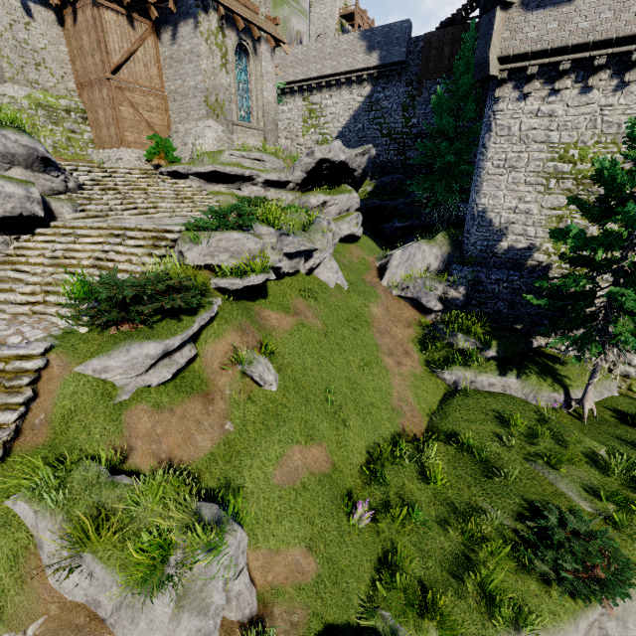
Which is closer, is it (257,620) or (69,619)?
(69,619)

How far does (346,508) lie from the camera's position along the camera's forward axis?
8031 mm

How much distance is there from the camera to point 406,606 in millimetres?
6449

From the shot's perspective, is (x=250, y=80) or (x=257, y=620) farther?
(x=250, y=80)

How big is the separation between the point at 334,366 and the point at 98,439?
6.90 metres

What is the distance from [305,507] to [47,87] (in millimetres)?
21786

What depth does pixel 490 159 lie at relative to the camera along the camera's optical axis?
1377 cm

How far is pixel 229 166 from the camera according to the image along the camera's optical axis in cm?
1648

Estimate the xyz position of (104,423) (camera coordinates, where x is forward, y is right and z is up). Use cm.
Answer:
(600, -402, -200)

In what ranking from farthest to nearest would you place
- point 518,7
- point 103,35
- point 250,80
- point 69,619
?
point 250,80, point 103,35, point 518,7, point 69,619

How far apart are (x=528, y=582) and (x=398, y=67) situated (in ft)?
104

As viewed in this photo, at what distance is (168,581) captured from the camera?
4477mm

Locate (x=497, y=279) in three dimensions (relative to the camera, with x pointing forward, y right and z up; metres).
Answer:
(14.62, 8.25, 1.76)

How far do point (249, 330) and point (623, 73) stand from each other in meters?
15.6

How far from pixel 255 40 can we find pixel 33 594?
24160 millimetres

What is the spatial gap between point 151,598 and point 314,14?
66.6m

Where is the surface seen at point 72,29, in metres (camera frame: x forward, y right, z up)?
(15.24, -11.79, 13.84)

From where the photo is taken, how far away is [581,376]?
41.6ft

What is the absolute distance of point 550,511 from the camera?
798cm

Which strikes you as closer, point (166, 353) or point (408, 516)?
point (166, 353)

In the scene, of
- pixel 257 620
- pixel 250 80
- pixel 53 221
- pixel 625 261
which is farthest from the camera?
pixel 250 80

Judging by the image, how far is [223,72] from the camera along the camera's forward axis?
1659 cm

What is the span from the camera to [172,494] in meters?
5.32
